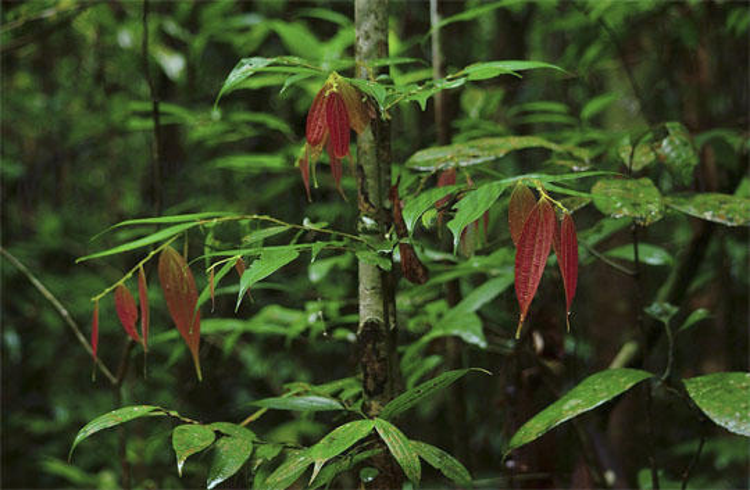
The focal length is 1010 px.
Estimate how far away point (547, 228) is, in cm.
104.4
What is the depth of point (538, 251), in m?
1.043
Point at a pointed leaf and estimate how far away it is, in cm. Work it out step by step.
Position in the image: (578, 403)
Edges: (506, 450), (645, 371)
Size in the image = √((645 - 506)² + (450 - 371)²) = 160 px
True size ≈ 19.8 cm
Depth = focal length × true size / size in the image = 1010 × 19.8 / 160 = 125.0 cm
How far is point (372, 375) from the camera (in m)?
1.239
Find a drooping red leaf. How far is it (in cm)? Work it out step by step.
Position in the image: (532, 254)
Edges: (515, 336), (545, 199)
Size in the image = √((545 - 515)² + (336 - 199)²) = 140 px
True size ≈ 14.5 cm
Depth = focal length × true size / size in the image = 1010 × 14.5 / 140 = 104.6 cm
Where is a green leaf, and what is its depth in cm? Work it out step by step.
Position in the image: (484, 151)
Edges: (407, 160), (586, 150)
Size in the image = √((586 - 407)² + (160 - 150)²) = 179 px
True size ≈ 24.1 cm
Depth = focal length × true size / size in the image = 1010 × 24.1 / 179 = 136.0 cm
